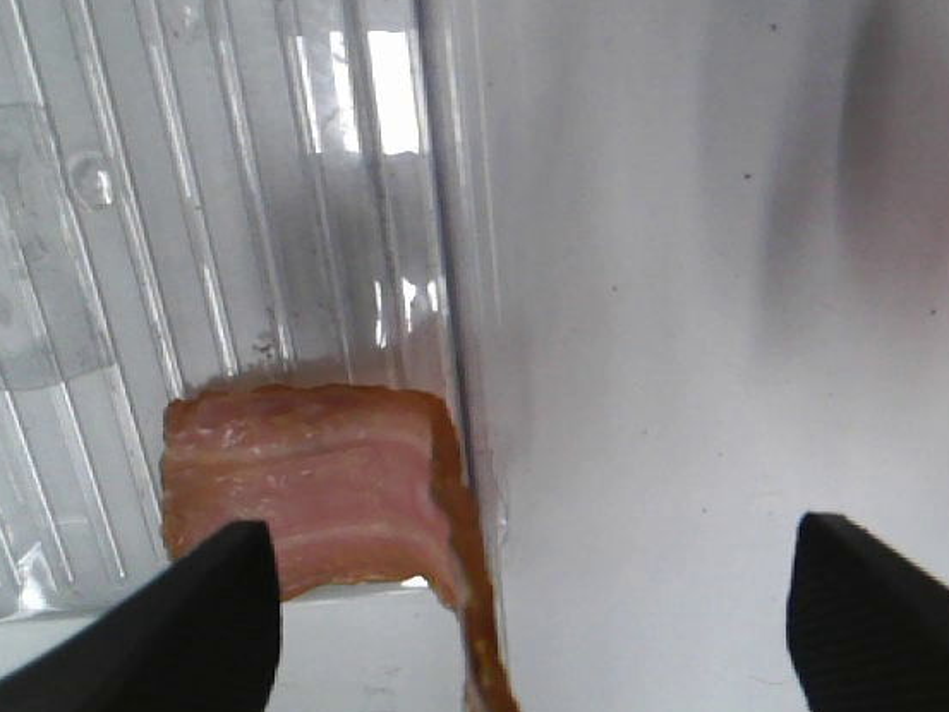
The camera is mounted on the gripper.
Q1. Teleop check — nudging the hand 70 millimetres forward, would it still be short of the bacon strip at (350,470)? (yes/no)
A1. no

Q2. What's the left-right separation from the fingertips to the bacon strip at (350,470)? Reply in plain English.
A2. The TCP must translate sideways to align with the bacon strip at (350,470), by 0.035 metres left.

